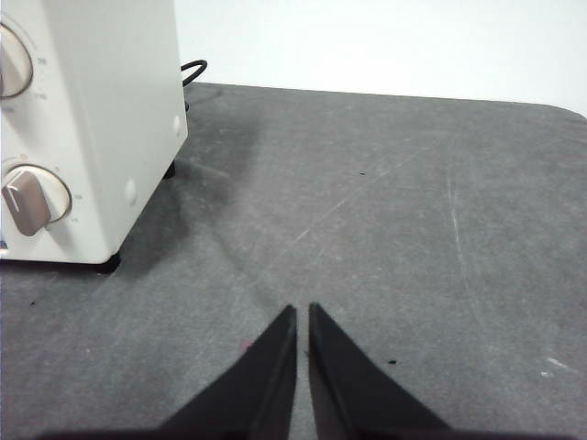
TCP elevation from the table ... 11.6 cm
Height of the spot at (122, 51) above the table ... 14.2 cm
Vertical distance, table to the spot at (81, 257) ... 3.2 cm
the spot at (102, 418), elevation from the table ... 0.0 cm
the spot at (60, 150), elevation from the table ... 10.7 cm
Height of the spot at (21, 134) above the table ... 11.5 cm
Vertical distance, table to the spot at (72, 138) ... 11.4 cm
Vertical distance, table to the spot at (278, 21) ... 9.8 cm
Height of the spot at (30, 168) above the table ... 9.6 cm
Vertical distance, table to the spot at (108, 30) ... 15.7 cm
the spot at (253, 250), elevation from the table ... 0.0 cm
